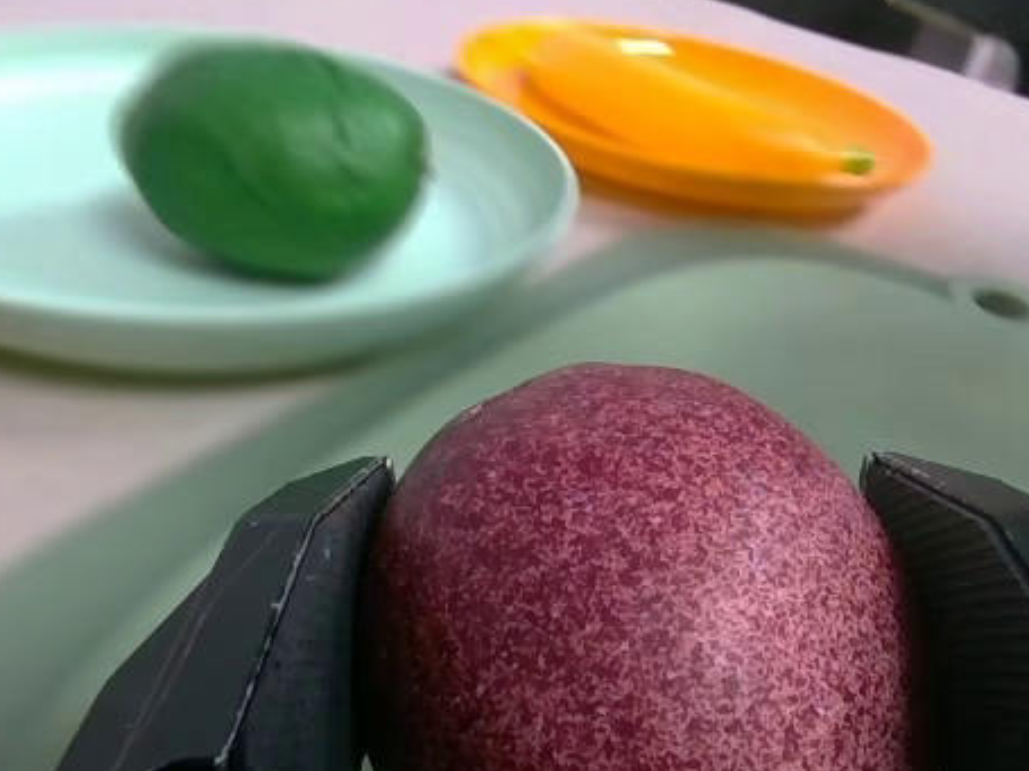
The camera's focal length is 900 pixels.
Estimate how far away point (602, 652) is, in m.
0.070
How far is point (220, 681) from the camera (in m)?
0.062
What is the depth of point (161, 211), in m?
0.212
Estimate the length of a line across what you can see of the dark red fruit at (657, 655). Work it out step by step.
True size ~ 4.9 cm
Edge pixels: (365, 655), (912, 655)
Size in the image = 912 - 365 = 547 px
